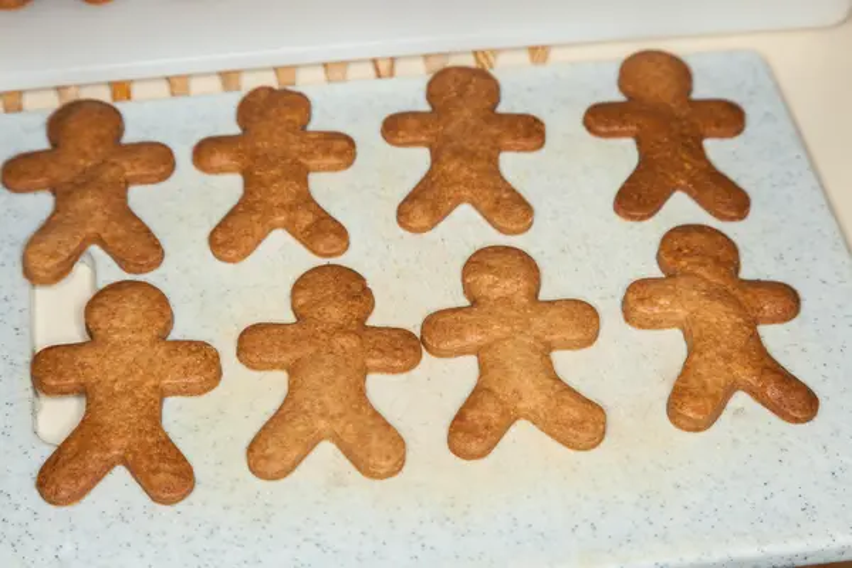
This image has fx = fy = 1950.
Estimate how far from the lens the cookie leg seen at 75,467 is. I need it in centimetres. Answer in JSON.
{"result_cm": 76.4}
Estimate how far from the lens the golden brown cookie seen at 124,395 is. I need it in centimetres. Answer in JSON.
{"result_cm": 78.5}
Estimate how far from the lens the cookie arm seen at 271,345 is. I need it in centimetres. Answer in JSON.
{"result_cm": 79.9}
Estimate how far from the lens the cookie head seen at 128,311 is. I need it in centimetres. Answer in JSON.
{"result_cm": 80.7}
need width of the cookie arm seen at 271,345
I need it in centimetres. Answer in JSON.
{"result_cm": 1.8}
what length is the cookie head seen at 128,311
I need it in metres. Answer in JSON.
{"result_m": 0.035}
